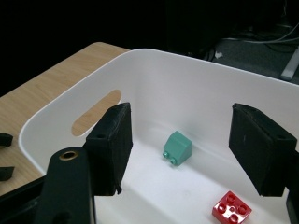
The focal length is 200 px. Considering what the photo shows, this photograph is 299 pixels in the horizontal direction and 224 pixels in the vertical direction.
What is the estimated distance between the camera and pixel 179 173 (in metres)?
0.289

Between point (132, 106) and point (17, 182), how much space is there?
21.6cm

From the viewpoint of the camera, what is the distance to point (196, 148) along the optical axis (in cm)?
30.9

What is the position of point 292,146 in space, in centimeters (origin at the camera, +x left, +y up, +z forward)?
(-5.0, -1.2, 6.7)

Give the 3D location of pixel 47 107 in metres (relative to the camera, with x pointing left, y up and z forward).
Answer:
(0.101, 0.004, 0.209)

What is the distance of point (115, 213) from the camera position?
10.44 inches

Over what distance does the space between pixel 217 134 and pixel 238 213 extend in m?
0.102

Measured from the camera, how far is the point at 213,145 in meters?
0.295

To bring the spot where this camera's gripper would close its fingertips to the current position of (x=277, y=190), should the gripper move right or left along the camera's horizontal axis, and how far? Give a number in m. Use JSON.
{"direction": "right", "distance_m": 0.032}

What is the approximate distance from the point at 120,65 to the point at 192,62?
0.094 meters

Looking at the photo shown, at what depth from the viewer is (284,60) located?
58.92 inches

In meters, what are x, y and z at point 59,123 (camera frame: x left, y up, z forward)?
(0.096, -0.012, 0.225)

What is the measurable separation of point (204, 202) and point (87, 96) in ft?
0.642

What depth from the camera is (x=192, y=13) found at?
137.7 cm

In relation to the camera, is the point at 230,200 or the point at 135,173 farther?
the point at 135,173

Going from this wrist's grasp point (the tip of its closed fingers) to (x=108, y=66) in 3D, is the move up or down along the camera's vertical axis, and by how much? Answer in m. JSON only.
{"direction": "up", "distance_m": 0.062}

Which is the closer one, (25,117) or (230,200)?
(230,200)

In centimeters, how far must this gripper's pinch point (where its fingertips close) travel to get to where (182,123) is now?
20.5

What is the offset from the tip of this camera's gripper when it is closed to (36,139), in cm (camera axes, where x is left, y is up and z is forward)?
(12.5, -2.0, 9.0)

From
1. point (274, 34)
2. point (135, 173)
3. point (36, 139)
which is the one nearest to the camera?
point (36, 139)

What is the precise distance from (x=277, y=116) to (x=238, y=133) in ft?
0.461

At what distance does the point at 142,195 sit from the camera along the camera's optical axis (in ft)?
0.904

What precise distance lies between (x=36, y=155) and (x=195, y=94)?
0.611 feet

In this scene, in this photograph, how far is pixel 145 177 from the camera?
29.3 cm

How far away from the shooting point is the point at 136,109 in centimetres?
31.9

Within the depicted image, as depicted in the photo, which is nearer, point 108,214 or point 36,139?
point 36,139

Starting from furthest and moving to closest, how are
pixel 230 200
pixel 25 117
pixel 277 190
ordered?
1. pixel 25 117
2. pixel 230 200
3. pixel 277 190
